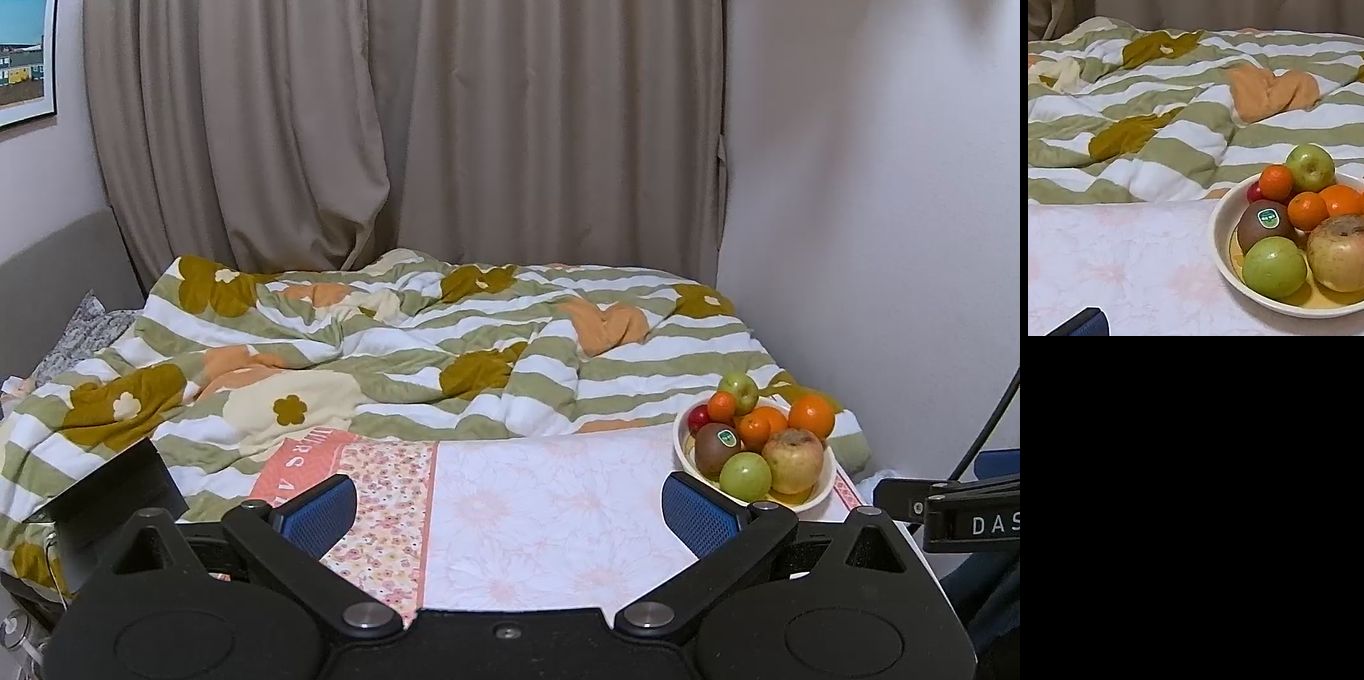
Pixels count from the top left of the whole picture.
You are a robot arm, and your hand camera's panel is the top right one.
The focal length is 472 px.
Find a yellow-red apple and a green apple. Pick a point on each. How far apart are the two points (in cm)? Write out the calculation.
Yellow-red apple: at (1347, 253), depth ≈ 39.1 cm
Green apple: at (1275, 267), depth ≈ 39.8 cm
Offset in the image plane ≈ 6.2 cm
Depth offset = 39.8 - 39.1 = 0.7 cm
Straight-line distance = sqrt(offset in the image plane^2 + depth offset^2) = sqrt(6.2^2 + 0.7^2) = 6.2 cm
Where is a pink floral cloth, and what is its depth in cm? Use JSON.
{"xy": [1148, 294], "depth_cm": 43.7}
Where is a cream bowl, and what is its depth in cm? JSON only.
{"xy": [1226, 256], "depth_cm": 45.7}
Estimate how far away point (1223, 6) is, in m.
1.486
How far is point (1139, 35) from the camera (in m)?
1.362
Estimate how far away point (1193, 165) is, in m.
0.855
